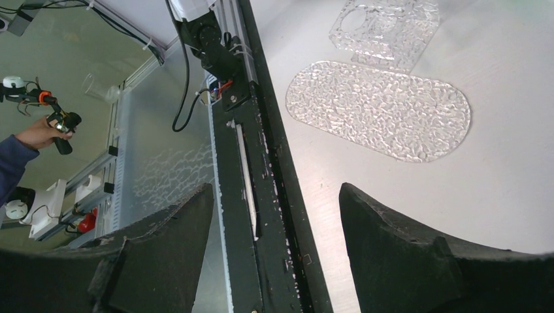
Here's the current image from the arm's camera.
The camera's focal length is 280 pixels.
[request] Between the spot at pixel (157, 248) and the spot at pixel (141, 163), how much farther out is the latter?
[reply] 25.8 inches
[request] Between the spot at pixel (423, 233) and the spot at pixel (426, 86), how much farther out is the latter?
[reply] 11.6 inches
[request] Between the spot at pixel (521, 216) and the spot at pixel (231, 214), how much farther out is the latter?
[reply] 8.4 inches
